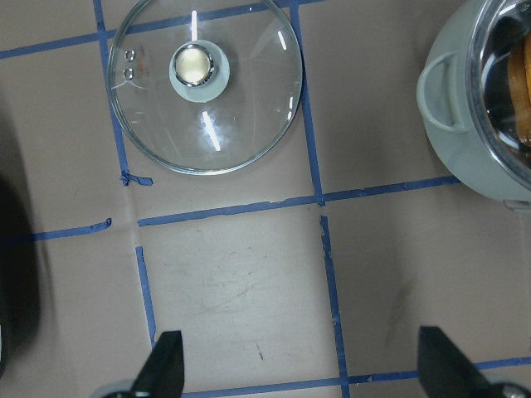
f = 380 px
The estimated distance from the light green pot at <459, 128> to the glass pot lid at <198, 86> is 26.4 cm.
